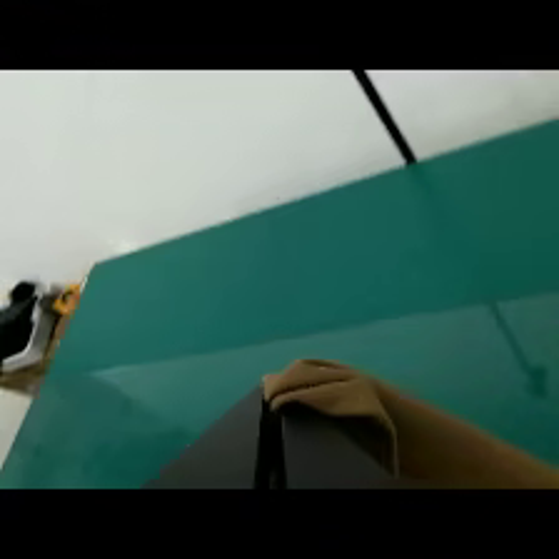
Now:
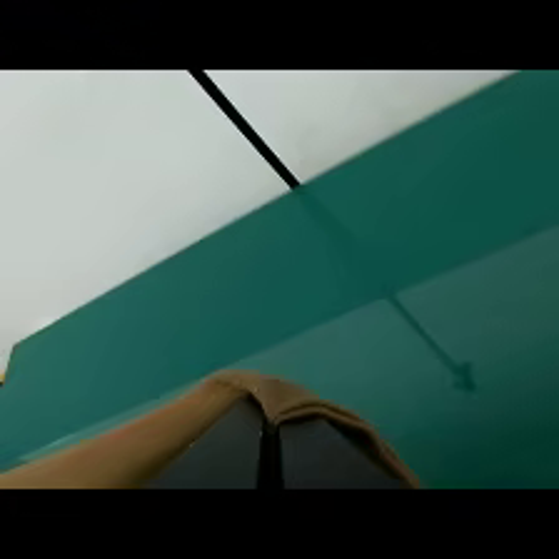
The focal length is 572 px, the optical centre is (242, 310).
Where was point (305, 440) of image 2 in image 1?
on the gripper
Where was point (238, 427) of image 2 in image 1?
on the gripper
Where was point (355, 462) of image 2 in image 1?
on the gripper
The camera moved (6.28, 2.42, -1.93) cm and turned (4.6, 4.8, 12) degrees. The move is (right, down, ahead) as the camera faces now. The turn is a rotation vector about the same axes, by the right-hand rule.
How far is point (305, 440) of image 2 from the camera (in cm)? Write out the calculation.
Match in image 1: it moves with the camera, so can't triangulate
Estimated depth ≈ 15.4 cm
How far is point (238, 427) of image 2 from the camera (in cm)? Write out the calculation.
Match in image 1: it moves with the camera, so can't triangulate
Estimated depth ≈ 16.2 cm
